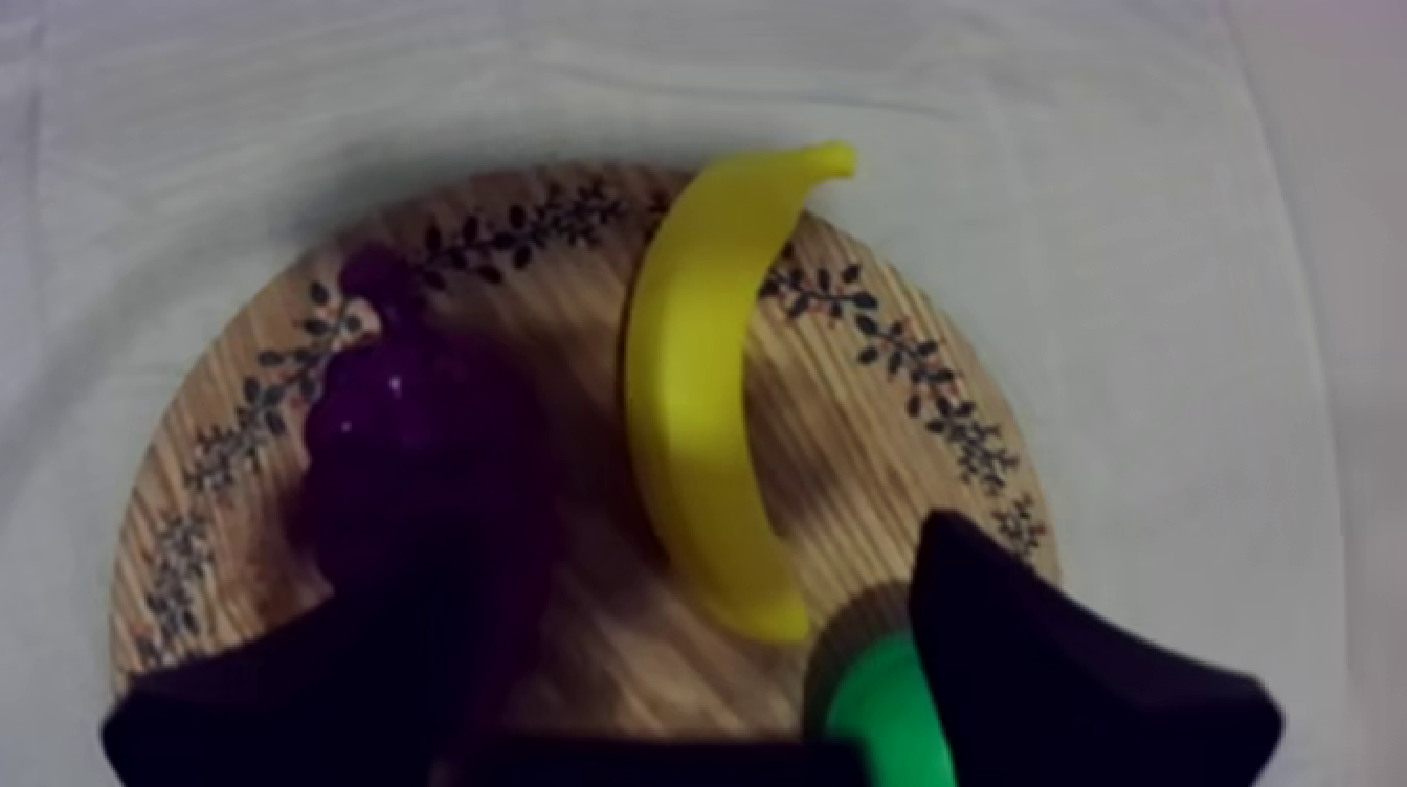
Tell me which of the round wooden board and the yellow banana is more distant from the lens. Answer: The round wooden board.
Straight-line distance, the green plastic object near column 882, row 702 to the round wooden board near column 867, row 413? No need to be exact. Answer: About 89 mm.
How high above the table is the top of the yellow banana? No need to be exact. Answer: About 33 mm.
